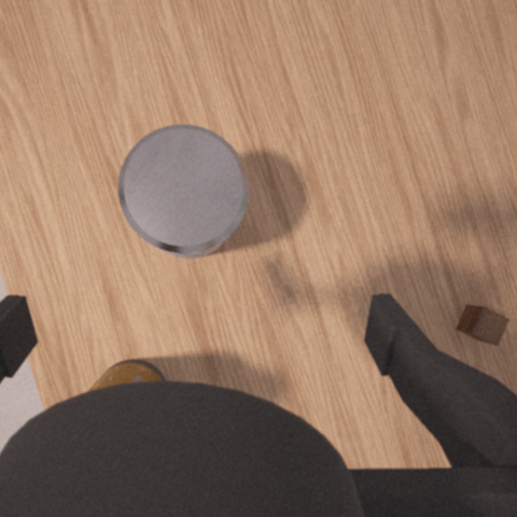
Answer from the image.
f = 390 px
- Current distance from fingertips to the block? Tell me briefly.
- 29.4 centimeters away.
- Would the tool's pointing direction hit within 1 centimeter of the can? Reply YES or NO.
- NO
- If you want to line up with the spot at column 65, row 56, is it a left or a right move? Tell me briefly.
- left
